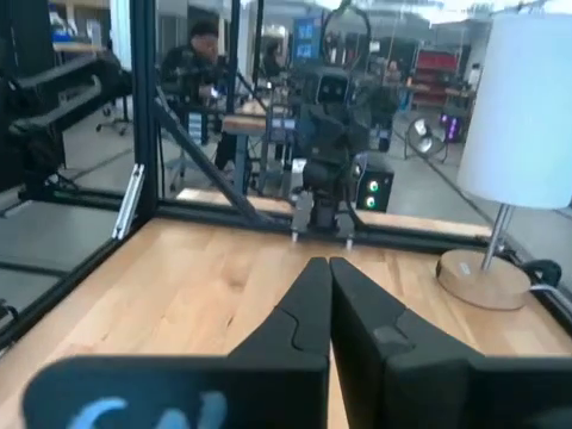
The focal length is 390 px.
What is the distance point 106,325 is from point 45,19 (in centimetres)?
336.2

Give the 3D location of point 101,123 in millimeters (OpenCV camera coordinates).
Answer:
(-2234, -1107, 4678)

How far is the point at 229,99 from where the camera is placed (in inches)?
93.09

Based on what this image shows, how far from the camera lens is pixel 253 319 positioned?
526 mm

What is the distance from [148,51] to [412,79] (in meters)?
4.338

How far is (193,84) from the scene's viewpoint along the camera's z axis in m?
2.145

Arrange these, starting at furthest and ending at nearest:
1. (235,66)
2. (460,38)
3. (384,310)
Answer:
(460,38)
(235,66)
(384,310)

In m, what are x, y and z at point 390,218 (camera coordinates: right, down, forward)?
(0.244, 0.010, 0.909)

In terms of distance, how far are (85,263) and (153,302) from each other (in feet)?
0.483

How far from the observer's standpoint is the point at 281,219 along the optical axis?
2.645 feet

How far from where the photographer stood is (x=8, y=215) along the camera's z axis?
2453 mm

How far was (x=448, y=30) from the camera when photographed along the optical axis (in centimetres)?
419.6

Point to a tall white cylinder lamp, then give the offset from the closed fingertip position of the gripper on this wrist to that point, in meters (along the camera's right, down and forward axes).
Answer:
[547, 109], offset (0.332, -0.156, 0.394)

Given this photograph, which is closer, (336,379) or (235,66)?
(336,379)

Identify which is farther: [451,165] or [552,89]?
[451,165]

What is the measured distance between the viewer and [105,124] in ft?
15.429

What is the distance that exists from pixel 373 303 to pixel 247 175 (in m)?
2.161

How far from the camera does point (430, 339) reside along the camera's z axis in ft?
0.207
